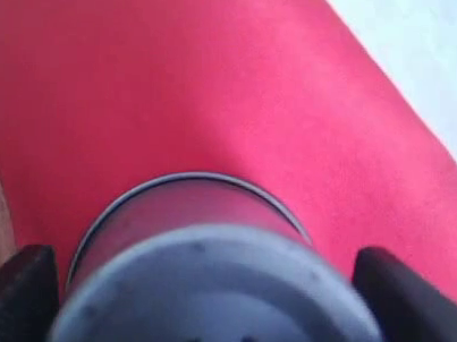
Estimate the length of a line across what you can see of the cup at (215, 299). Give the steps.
Real size ≈ 4.9 cm
Edges: (65, 299), (362, 299)
Apparent size = 362 - 65 = 297 px
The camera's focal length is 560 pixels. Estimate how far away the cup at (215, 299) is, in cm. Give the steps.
Distance = focal length * real size / apparent size = 560 * 4.9 / 297 = 9.2 cm
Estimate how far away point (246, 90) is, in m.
0.167
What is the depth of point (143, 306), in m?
0.086
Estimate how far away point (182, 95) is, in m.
0.166
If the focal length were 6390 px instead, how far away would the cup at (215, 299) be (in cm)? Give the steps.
Distance = focal length * real size / apparent size = 6390 * 4.9 / 297 = 105.4 cm
